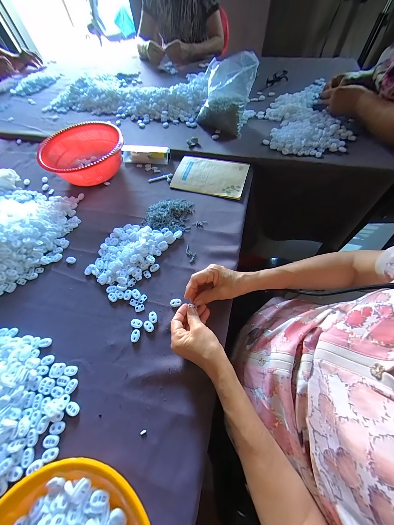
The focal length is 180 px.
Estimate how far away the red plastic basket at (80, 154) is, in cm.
56.5
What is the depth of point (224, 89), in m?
0.52
